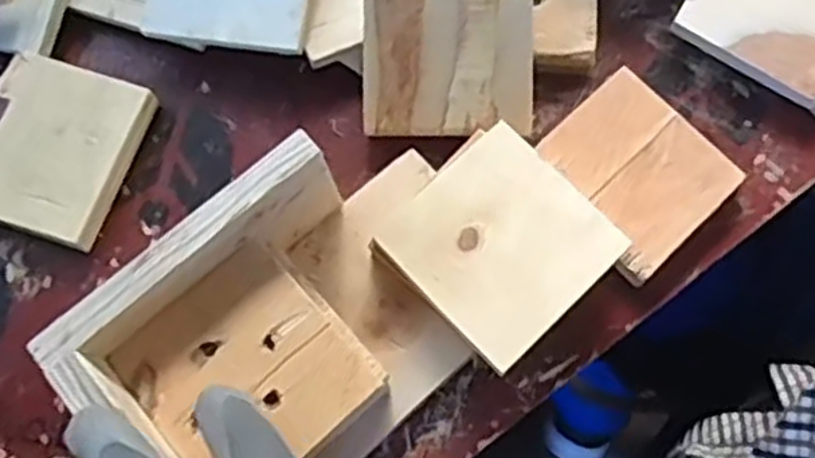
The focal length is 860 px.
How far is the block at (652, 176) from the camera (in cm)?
46.9
